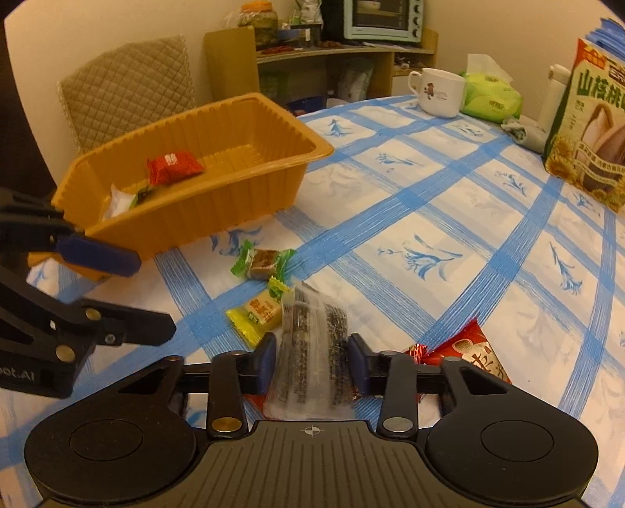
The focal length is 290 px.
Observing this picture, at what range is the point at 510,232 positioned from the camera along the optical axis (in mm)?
249

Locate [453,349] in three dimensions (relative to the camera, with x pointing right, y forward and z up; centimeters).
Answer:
(8.0, 14.7, -4.5)

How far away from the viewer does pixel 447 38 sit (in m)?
0.88

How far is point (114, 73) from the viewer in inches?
22.47

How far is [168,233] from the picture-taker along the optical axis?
221mm

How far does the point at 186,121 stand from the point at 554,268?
0.46 metres

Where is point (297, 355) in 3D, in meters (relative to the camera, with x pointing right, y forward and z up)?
(-0.006, 0.127, -0.038)

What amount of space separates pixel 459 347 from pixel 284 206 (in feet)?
0.63

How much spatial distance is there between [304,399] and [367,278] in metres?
0.12

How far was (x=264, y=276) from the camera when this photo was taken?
214 millimetres

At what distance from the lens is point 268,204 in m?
0.25

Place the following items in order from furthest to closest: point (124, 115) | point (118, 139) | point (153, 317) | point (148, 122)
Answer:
point (148, 122) → point (124, 115) → point (118, 139) → point (153, 317)

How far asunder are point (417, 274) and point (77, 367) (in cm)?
22.1

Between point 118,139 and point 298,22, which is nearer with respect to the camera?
point 118,139

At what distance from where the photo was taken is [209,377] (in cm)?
8.2

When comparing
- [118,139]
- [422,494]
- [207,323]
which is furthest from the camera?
[118,139]

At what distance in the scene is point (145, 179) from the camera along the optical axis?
0.33m

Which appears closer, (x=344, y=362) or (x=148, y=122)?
(x=344, y=362)

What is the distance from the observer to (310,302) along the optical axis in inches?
5.72

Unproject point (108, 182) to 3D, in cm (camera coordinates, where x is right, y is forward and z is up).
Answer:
(-26.7, 30.5, 11.6)

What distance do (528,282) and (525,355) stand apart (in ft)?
0.25

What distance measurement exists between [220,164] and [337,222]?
0.588 ft

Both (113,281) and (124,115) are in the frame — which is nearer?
(113,281)
